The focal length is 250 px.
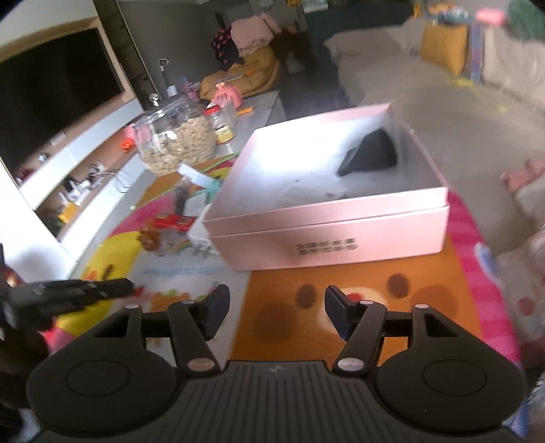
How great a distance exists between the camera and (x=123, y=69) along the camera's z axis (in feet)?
6.596

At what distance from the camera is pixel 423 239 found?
0.176 metres

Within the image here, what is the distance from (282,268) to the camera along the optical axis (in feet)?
0.752

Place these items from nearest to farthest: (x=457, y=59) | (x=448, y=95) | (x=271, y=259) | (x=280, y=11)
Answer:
1. (x=271, y=259)
2. (x=448, y=95)
3. (x=457, y=59)
4. (x=280, y=11)

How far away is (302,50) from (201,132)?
11.107ft

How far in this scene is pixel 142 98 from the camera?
241.6 cm

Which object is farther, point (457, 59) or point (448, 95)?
point (457, 59)

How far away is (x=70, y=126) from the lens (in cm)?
157.6

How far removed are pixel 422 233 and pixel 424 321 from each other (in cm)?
12.1

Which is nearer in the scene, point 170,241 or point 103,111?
point 170,241

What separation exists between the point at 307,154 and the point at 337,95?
65.64 inches

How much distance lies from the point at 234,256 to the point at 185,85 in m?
4.011

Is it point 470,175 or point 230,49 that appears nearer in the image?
point 470,175

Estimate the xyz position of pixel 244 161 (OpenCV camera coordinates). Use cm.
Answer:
(-3.8, -8.5, 30.1)

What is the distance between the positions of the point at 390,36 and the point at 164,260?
208.2 centimetres

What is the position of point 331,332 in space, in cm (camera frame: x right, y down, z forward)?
(4.1, 7.5, 17.6)

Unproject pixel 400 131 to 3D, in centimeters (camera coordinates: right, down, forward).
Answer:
(13.9, -11.1, 24.4)

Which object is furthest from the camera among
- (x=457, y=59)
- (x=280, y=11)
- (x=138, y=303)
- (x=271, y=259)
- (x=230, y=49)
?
(x=280, y=11)

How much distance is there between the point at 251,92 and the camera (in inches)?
72.02

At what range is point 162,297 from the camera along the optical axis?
0.259 metres

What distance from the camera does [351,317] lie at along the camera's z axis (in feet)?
0.304

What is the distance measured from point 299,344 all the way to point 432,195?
0.474ft

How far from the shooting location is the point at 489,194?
291mm
